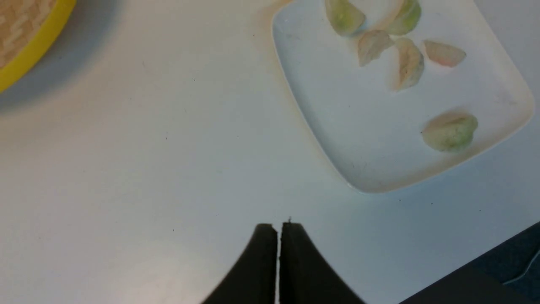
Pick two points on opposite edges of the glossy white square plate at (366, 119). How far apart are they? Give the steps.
Physical span ~ 24.0 cm
Opposite edges: (305, 118), (488, 26)
Span in the image = sqrt((488 - 305)**2 + (118 - 26)**2) = 205 px
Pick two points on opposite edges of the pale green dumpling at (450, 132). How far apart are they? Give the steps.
Physical span ~ 3.3 cm
Opposite edges: (448, 122), (456, 151)
Span in the image = sqrt((456 - 448)**2 + (151 - 122)**2) = 30 px
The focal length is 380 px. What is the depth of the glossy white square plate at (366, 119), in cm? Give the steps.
Depth = focal length * physical span / span in the image = 380 * 24.0 / 205 = 44.5 cm
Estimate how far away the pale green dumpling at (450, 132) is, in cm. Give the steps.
Depth = focal length * physical span / span in the image = 380 * 3.3 / 30 = 41.8 cm
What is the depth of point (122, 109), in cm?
40.5
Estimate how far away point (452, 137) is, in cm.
39.6
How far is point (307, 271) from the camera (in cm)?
8.6
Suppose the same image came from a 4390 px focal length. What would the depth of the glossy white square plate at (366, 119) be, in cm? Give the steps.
Depth = focal length * physical span / span in the image = 4390 * 24.0 / 205 = 514.0 cm
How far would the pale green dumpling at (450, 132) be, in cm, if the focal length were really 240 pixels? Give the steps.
Depth = focal length * physical span / span in the image = 240 * 3.3 / 30 = 26.4 cm
